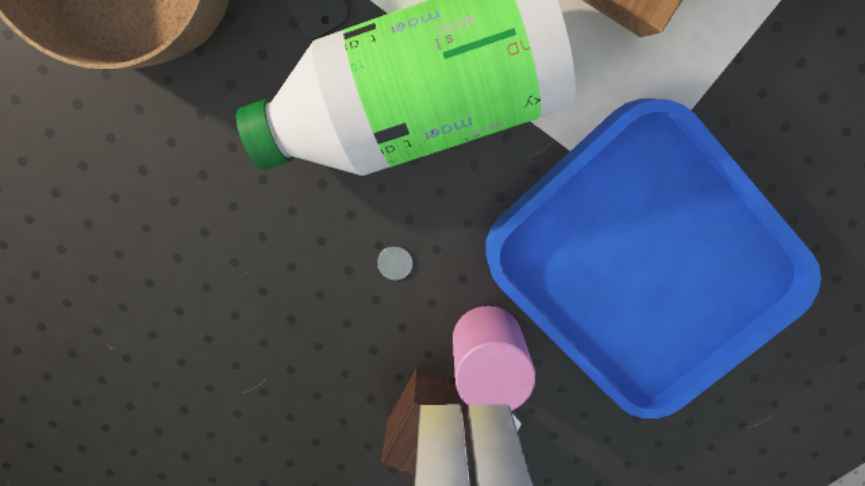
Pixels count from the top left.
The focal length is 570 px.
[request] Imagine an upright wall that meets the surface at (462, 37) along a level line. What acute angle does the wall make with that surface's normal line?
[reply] 20 deg.
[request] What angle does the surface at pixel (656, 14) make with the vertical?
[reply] 90 deg.
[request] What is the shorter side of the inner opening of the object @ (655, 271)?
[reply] 115 millimeters.
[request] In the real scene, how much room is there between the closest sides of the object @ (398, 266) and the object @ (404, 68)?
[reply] 50 millimeters.
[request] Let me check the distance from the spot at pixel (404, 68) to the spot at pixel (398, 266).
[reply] 119 millimeters.
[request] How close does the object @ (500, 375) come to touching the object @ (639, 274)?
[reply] 9 millimeters.
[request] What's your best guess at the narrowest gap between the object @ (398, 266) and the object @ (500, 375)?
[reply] 39 millimeters.
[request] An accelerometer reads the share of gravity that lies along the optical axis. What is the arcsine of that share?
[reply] 75 deg.
